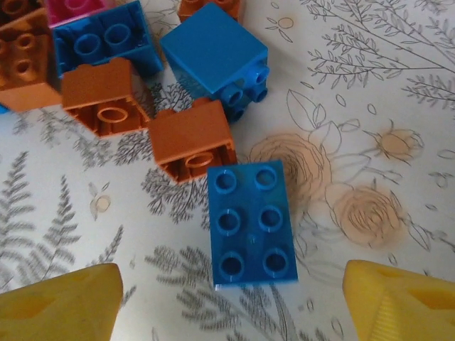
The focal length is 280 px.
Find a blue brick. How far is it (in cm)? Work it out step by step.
Pixel: (253, 252)
Edges: (243, 164), (256, 282)
Apparent span = √((256 - 243)² + (282 - 164)²) = 119 px
Real span ≈ 4.6 cm
Distance from the camera = focal length · real span / apparent span = 280 · 4.6 / 119 = 10.8 cm
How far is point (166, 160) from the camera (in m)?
0.107
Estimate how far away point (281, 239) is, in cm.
10.5
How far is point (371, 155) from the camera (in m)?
0.132
